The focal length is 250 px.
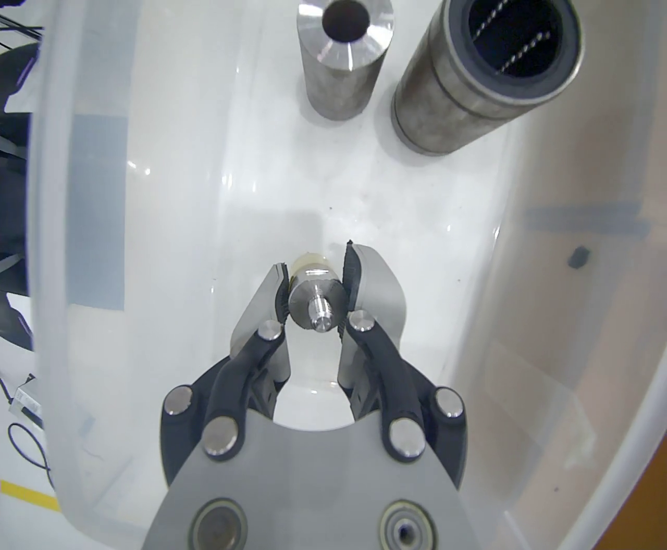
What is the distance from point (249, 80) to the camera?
140mm

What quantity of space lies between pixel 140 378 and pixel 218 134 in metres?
0.182

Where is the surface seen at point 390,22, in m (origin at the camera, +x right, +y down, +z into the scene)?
(0.025, -0.092, 0.089)

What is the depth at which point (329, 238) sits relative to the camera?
15.5 cm

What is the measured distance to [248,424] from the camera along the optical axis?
0.197 feet

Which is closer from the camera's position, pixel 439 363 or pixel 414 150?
pixel 414 150

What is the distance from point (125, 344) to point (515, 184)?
28.3cm

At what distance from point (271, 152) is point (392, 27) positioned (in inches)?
3.35

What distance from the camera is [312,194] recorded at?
0.495 ft

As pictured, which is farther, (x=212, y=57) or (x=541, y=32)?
(x=212, y=57)

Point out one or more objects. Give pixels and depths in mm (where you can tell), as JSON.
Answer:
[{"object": "round bore", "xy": [344, 58], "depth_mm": 92}, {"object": "clear plastic tub", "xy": [51, 209]}]

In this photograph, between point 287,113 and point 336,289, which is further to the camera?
point 287,113

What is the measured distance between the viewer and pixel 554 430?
0.097m

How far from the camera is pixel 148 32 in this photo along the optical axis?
13.3 cm

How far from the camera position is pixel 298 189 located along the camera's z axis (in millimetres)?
150

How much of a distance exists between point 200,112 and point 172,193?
0.050 meters

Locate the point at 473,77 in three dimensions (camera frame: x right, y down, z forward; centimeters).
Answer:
(4.7, -5.9, 7.4)

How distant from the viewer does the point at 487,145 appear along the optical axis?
14.4 cm
